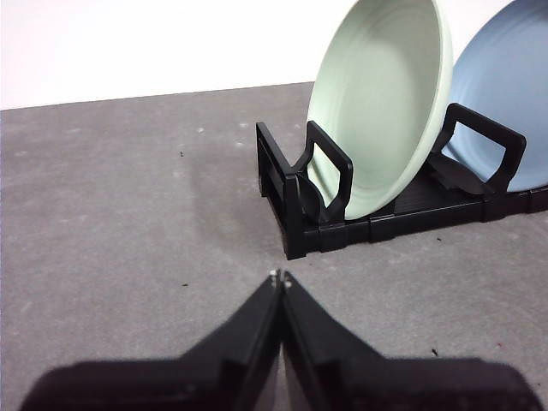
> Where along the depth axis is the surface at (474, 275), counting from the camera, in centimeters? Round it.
30 cm
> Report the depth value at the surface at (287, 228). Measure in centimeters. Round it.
31 cm
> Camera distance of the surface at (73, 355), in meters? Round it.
0.25 m
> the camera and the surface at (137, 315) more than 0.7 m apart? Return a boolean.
false
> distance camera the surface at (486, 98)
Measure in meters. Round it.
0.41 m
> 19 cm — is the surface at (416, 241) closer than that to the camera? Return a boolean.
false
